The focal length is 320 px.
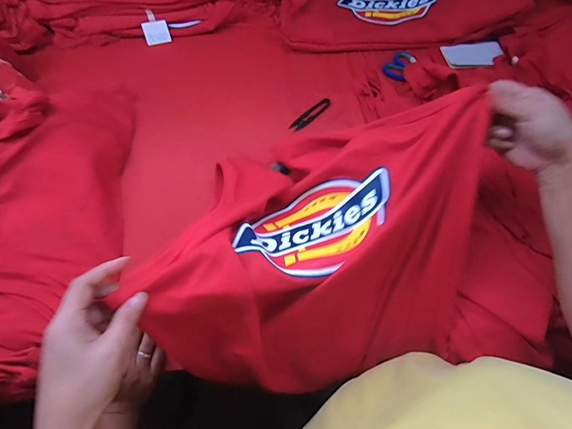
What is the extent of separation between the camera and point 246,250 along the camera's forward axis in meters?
0.349

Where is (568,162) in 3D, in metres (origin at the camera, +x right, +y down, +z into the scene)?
(0.288, -0.053, 0.322)

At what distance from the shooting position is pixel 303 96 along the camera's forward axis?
2.090ft

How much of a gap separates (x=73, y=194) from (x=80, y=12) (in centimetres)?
44.9

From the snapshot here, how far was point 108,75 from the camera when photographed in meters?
0.668

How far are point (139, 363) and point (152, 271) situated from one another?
0.177 m

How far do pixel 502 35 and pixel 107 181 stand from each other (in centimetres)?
82.8

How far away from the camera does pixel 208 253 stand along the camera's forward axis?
0.335 metres

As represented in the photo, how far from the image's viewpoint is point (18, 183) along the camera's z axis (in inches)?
18.05

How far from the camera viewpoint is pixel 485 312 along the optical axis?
412 millimetres

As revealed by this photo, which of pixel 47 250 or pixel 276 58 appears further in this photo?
pixel 276 58

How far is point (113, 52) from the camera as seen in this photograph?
709 millimetres

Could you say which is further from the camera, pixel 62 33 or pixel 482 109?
pixel 62 33

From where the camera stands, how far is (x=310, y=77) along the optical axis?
0.652 meters

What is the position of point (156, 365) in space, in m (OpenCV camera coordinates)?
(-0.175, 0.204, 0.426)

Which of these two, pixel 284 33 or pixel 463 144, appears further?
pixel 284 33

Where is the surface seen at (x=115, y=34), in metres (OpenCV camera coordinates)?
(-0.388, -0.409, 0.718)

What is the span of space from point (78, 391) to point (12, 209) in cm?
34.4

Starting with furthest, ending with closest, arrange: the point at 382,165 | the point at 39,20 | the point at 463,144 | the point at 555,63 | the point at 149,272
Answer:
1. the point at 39,20
2. the point at 555,63
3. the point at 382,165
4. the point at 463,144
5. the point at 149,272

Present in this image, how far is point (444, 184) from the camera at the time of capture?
1.242ft

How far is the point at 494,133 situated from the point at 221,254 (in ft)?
1.122

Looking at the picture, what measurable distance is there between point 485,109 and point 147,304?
0.409 metres

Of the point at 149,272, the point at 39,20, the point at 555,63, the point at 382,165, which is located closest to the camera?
the point at 149,272
